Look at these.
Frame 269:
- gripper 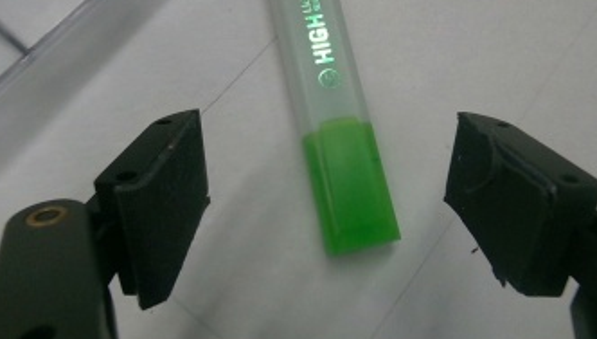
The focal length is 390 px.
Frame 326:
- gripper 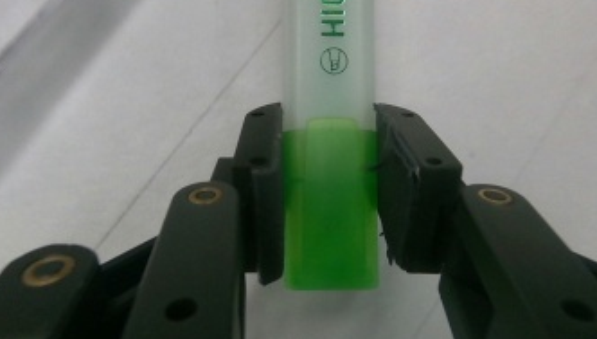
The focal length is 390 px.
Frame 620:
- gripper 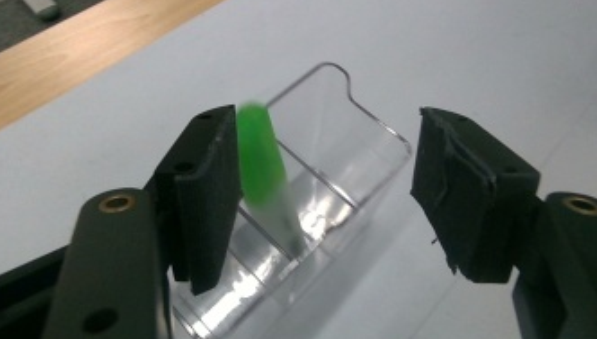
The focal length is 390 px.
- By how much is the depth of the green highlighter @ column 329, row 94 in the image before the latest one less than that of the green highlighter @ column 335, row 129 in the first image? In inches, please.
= 1.4
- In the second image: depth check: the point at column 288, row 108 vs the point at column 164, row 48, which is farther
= point at column 164, row 48
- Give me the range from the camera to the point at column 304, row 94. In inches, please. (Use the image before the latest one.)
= 3.6
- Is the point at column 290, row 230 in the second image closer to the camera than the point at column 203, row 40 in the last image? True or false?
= True.
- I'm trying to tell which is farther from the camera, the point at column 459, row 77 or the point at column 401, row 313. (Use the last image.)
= point at column 459, row 77
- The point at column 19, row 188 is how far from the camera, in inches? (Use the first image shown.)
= 5.2
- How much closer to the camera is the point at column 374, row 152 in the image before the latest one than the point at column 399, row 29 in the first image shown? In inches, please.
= 2.3
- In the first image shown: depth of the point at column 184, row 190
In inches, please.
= 3.8
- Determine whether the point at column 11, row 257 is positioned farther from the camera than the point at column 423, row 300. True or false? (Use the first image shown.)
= False.
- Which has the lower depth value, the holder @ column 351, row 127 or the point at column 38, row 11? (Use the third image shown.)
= holder @ column 351, row 127
